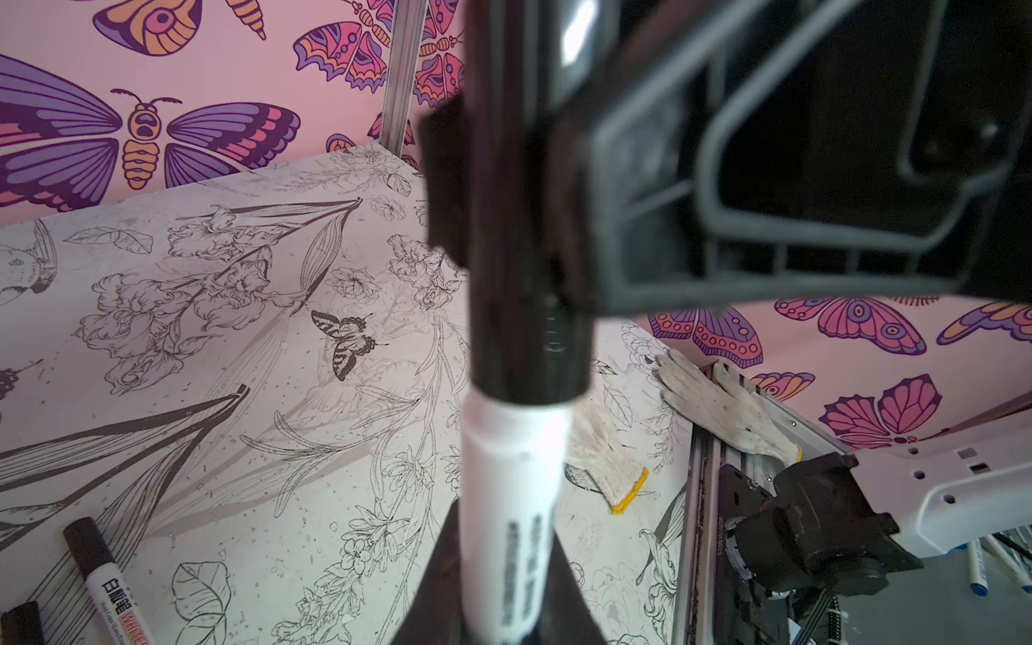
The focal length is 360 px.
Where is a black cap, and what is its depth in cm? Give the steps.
Position in the image: (84, 538)
Edge pixels: (74, 521), (98, 566)
Size in pixels = sqrt((98 - 74)**2 + (566 - 521)**2) = 51 px
Real size ~ 3.3 cm
Distance = focal length * real size / size in pixels = 360 * 3.3 / 51 = 23.3 cm
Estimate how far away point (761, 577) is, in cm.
35.2
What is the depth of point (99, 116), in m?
0.37
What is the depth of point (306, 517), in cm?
28.3
